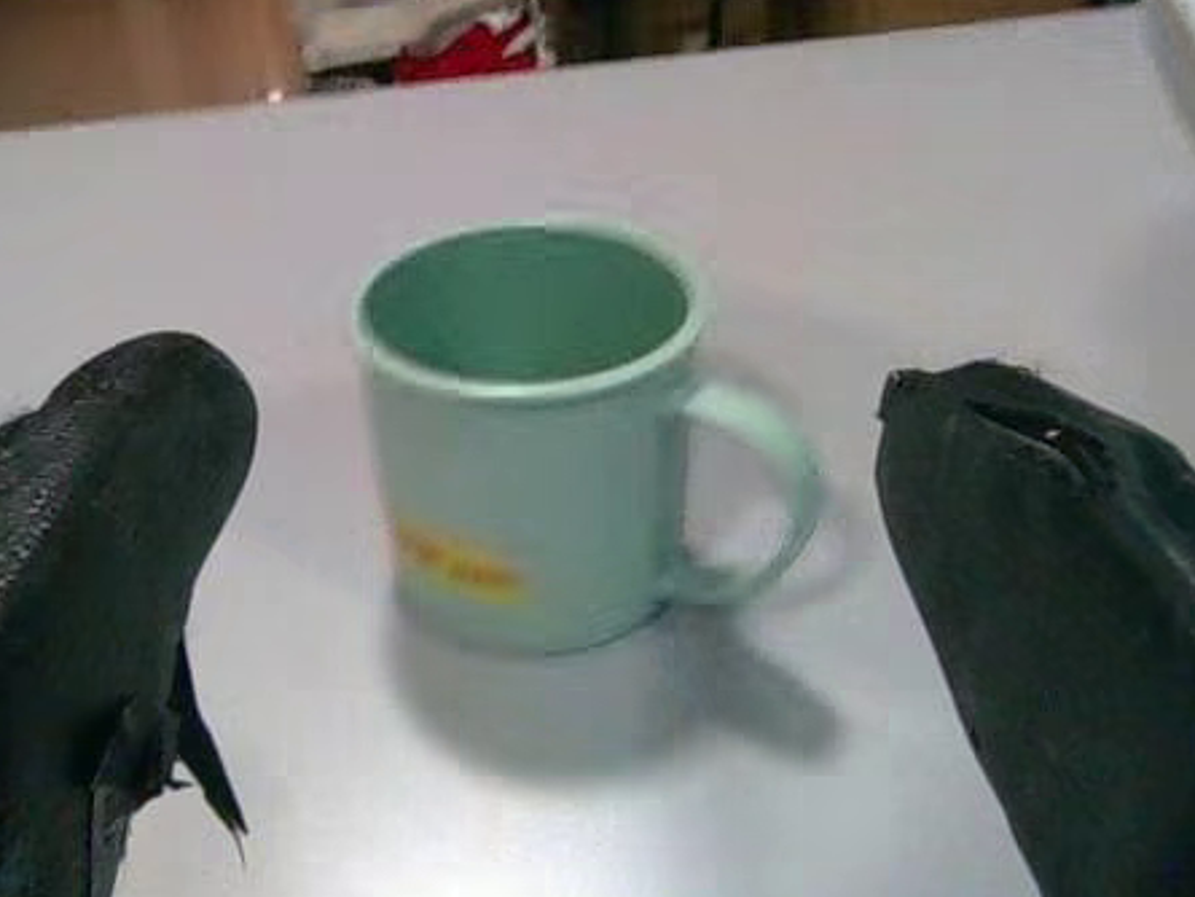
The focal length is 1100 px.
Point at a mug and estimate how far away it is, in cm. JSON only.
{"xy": [541, 425], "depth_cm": 22.8}
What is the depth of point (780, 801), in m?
0.234
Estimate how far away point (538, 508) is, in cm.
23.6
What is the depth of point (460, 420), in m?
0.230
